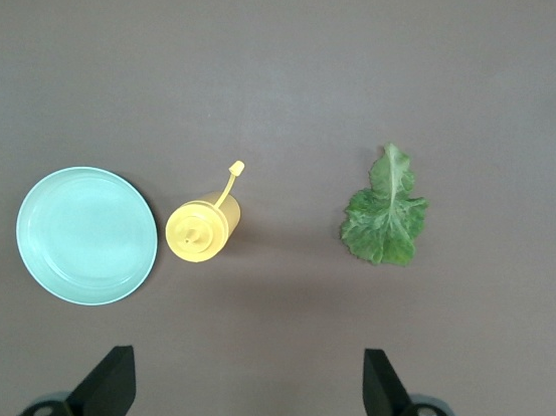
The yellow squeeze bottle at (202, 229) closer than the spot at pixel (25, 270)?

Yes

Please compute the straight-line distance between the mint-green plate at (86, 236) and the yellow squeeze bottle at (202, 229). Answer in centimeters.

26.2

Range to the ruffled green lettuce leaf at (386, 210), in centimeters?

54.6

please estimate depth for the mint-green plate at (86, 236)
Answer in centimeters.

56.1

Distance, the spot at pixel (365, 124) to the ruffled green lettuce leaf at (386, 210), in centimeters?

12.5

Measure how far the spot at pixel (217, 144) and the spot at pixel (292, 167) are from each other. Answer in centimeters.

11.0

